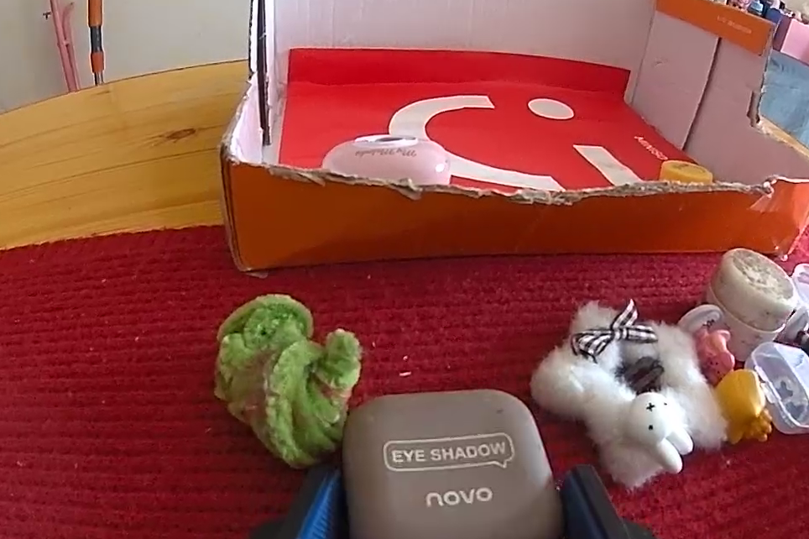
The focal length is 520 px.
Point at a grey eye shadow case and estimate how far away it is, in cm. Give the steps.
Position in the image: (449, 487)
Edge pixels: (345, 499), (552, 478)
Size in the image = sqrt((552 - 345)^2 + (499 - 478)^2) = 208 px
Physical size: about 4.7 cm
Depth = focal length * physical size / size in the image = 520 * 4.7 / 208 = 11.8 cm
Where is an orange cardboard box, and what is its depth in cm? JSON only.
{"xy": [519, 214], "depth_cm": 16.6}
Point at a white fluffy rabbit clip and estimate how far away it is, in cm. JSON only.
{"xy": [628, 395], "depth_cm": 14.0}
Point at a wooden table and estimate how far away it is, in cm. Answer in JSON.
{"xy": [32, 168], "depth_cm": 23.2}
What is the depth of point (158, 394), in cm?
13.5
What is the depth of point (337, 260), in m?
0.180
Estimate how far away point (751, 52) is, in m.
0.234
